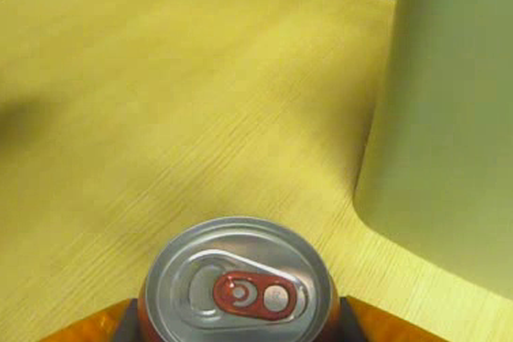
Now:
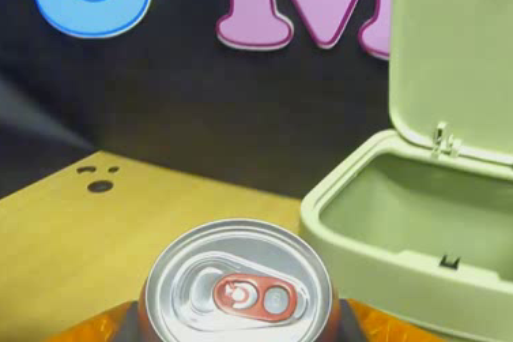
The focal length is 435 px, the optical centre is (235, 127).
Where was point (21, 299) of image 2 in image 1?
[27, 79]
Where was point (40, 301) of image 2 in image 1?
[49, 79]
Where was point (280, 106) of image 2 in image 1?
out of view
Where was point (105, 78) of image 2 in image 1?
out of view
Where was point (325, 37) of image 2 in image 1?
out of view
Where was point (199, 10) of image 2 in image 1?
out of view
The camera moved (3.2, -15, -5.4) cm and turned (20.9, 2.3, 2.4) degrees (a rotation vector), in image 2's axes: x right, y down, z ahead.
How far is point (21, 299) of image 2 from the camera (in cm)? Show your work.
Match in image 1: (27, 79)
Lens distortion: too large to triangulate
Depth ≈ 50.2 cm
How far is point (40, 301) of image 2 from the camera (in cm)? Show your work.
Match in image 1: (49, 79)
Lens distortion: too large to triangulate
Depth ≈ 50.1 cm
